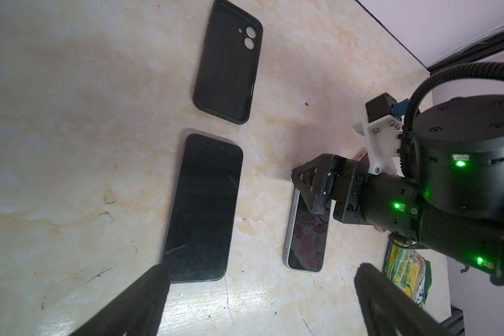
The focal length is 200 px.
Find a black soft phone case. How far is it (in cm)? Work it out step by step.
Location: (229, 62)
Edge pixels: (202, 55), (257, 66)
Span in pixels = √((257 − 202)² + (66 − 55)²) = 56 px
Real span ≈ 7.8 cm
Depth = focal length × real span ÷ span in pixels = 200 × 7.8 ÷ 56 = 27.9 cm
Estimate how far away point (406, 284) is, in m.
0.382
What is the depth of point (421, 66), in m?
0.648
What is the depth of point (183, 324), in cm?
20.5
